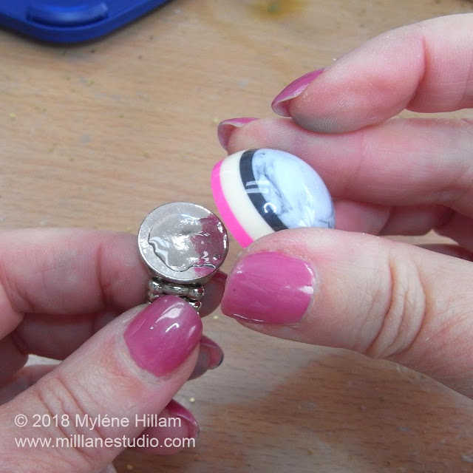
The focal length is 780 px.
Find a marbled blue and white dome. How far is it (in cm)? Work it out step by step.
Location: (270, 194)
Edges: (212, 185), (332, 203)
Apparent size = √((332 - 212)² + (203 - 185)²) = 121 px
True size ≈ 2.1 cm
Depth = focal length · true size / apparent size = 780 · 2.1 / 121 = 13.5 cm
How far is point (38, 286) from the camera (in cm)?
16.5
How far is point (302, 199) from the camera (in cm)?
13.5
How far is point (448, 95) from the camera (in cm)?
17.1
